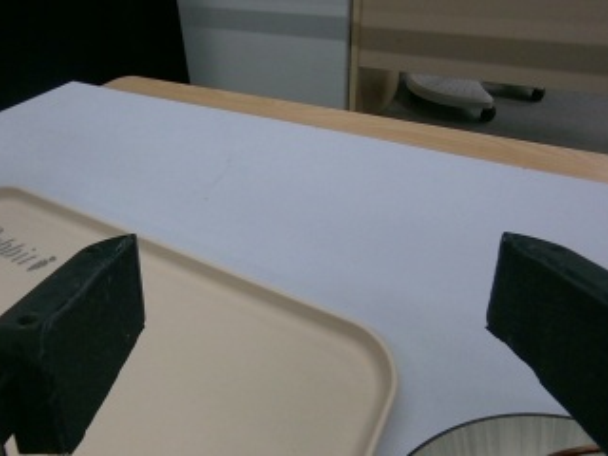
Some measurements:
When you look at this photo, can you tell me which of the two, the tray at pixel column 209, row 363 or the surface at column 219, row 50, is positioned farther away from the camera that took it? Looking at the tray at pixel column 209, row 363 and the surface at column 219, row 50, the one further back is the surface at column 219, row 50.
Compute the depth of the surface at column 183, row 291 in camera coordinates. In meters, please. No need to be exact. The z-distance from the camera to the surface at column 183, row 291 is 0.26m.
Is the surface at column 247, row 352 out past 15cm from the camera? Yes
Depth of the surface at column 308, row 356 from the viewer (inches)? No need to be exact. The surface at column 308, row 356 sits 9in from the camera.
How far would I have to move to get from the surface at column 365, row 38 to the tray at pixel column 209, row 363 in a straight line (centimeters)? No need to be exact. As the crow flies, the surface at column 365, row 38 to the tray at pixel column 209, row 363 is 134cm.
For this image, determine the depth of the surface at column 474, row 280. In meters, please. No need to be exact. The surface at column 474, row 280 appears at a camera distance of 0.27m.
